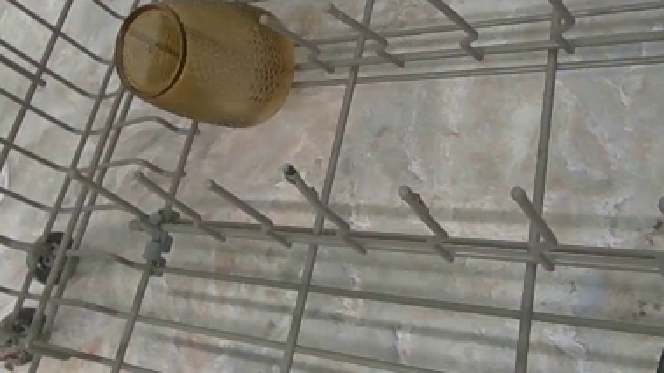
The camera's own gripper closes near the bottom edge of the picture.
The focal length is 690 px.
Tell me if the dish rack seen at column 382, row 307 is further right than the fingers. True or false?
True
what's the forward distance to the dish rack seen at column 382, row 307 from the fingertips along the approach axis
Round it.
20 cm
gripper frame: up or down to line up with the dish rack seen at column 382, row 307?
Down
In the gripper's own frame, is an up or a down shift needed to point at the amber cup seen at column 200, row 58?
Down
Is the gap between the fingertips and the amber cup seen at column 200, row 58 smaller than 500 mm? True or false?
True
